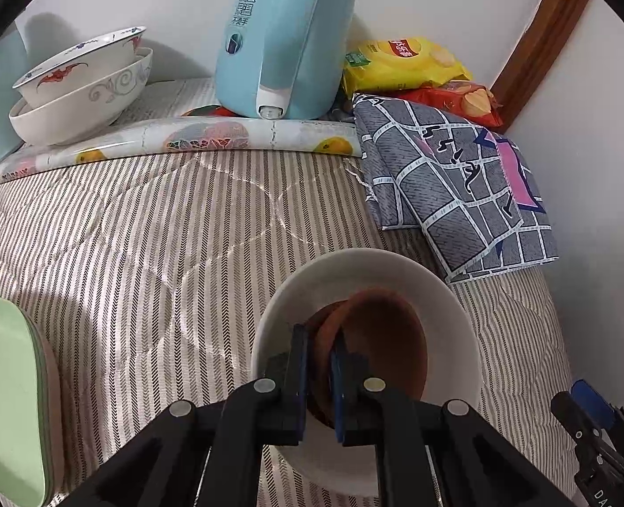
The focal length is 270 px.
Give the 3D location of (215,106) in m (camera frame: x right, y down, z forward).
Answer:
(-0.116, -0.177, 0.277)

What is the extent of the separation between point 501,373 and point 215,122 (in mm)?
349

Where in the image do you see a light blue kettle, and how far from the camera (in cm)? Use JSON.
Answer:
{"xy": [286, 37], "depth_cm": 14.7}

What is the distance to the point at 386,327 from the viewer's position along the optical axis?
12.7cm

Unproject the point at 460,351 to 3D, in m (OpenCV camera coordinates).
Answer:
(0.085, 0.055, 0.131)

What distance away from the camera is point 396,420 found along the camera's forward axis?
0.057 meters

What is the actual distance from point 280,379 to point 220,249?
0.128m

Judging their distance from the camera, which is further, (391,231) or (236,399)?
(391,231)

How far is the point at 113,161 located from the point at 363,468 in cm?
31.2

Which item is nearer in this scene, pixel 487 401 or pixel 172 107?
pixel 487 401

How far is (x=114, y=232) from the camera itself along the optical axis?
0.562ft

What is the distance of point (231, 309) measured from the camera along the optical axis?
0.167 m

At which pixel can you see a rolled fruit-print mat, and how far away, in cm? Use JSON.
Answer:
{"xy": [189, 138], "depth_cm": 21.1}

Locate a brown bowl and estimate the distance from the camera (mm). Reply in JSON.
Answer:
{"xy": [378, 346], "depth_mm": 128}

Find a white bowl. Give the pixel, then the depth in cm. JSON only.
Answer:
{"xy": [449, 324], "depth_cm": 13.9}

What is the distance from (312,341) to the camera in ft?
0.349

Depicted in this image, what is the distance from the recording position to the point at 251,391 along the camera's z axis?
0.070 m

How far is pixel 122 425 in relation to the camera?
4.29 inches

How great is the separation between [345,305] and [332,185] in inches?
6.20

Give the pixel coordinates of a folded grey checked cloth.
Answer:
[458, 187]

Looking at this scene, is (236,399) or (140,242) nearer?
(236,399)

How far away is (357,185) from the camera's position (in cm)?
25.2
